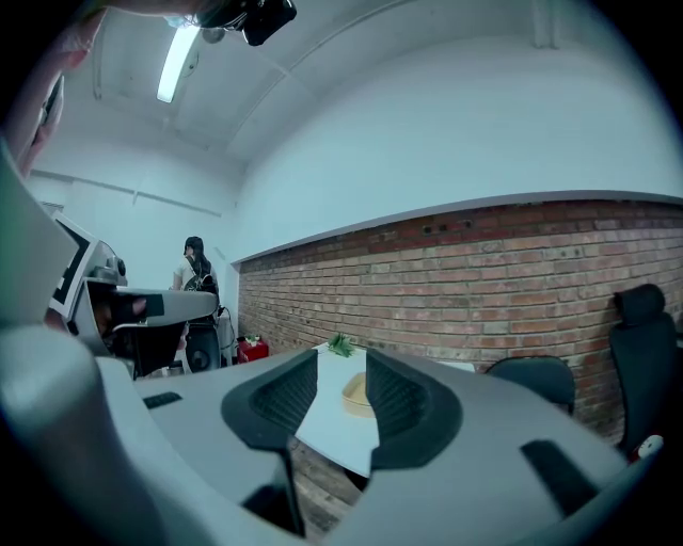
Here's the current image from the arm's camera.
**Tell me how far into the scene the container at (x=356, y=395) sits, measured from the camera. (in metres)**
0.414 metres.

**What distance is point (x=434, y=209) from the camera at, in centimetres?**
60.4 centimetres.

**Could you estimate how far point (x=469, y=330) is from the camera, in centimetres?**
55.2 centimetres.

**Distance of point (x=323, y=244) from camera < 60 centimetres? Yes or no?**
No.

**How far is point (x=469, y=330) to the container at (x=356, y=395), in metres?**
0.526 metres.

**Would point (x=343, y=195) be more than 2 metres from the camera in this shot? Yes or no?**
No.

